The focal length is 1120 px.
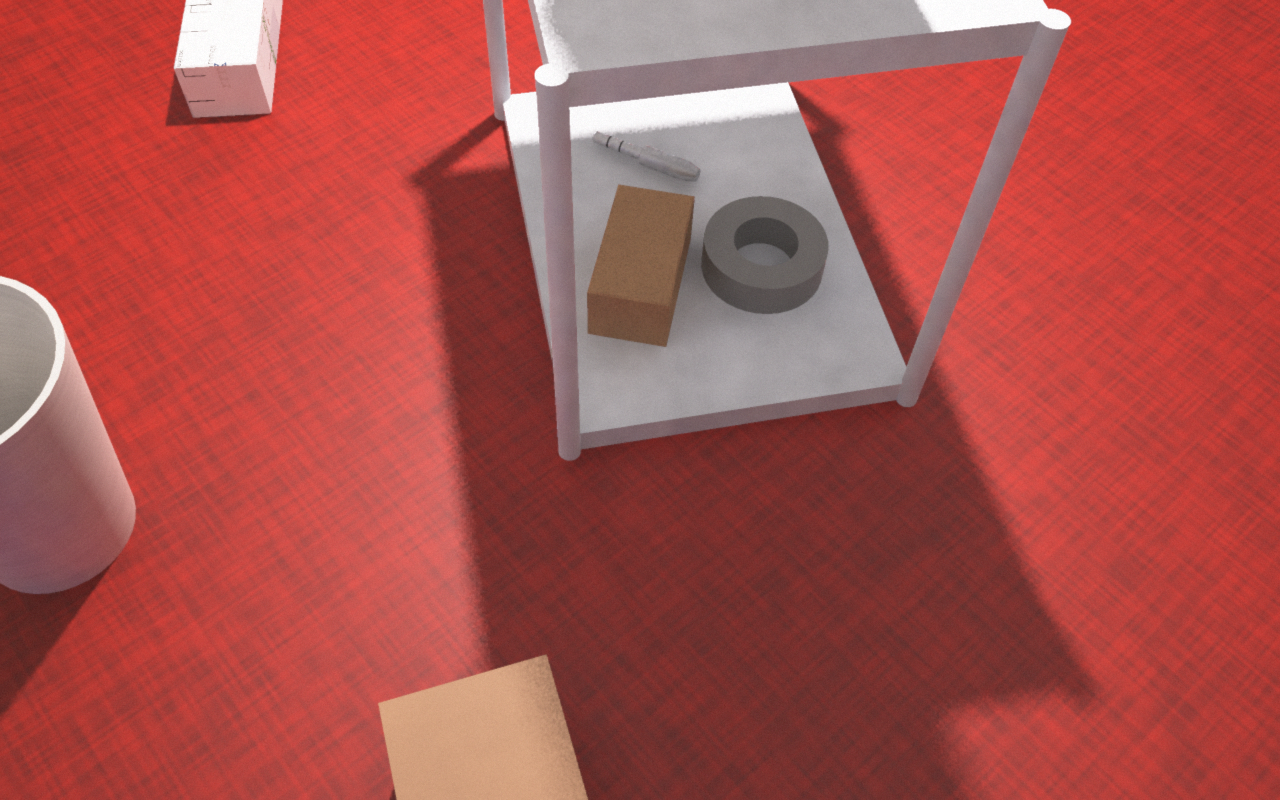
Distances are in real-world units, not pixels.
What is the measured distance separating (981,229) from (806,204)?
0.548 feet

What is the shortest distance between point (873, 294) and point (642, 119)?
0.170 m

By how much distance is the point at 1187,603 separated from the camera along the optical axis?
18.91 inches

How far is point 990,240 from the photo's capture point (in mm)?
598

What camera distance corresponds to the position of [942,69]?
678 millimetres

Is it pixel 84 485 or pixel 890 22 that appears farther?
pixel 84 485

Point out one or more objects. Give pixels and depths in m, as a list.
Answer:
- plug (651, 157): 0.595 m

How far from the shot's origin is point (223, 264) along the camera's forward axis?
0.574 metres

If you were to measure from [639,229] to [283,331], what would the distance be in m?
0.183

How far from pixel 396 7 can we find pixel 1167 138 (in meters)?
0.470

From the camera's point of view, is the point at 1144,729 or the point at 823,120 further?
the point at 823,120

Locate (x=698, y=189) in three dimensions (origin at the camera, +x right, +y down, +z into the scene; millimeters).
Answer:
(31, -112, 595)

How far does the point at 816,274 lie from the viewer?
0.540m

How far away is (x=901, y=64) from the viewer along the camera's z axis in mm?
364

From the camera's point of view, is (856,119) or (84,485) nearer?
(84,485)

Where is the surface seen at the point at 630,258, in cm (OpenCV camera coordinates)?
(-0.4, -6.6, 52.3)

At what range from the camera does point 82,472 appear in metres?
0.427

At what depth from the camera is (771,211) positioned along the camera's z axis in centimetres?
56.1
